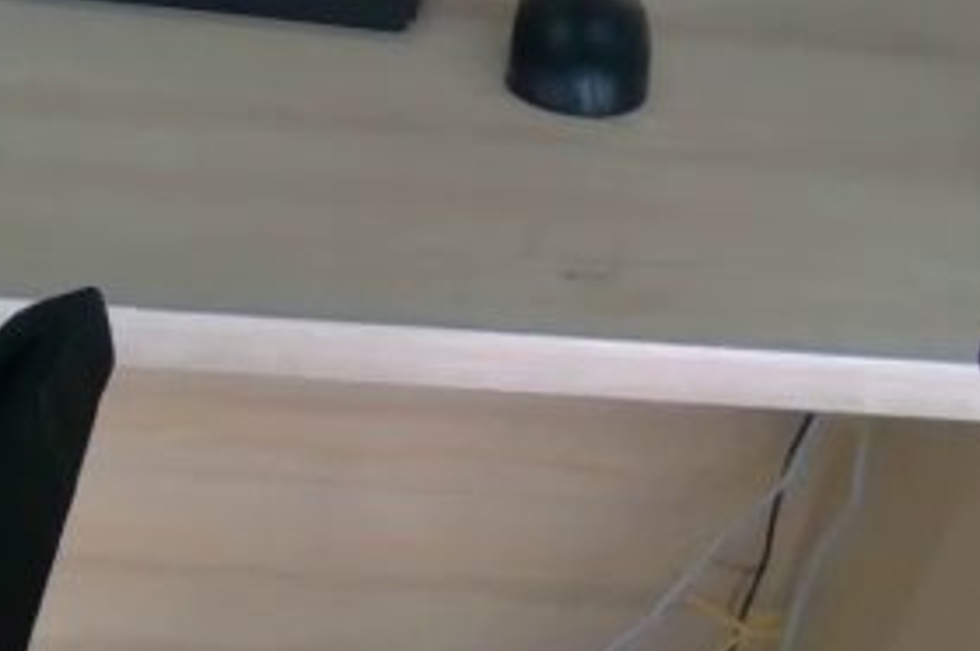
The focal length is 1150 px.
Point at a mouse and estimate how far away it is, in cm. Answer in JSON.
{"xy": [575, 47], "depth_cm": 38.9}
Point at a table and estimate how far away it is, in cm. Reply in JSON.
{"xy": [404, 316], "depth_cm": 27.0}
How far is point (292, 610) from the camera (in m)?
1.028
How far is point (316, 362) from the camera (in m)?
0.271
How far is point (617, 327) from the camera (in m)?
0.275
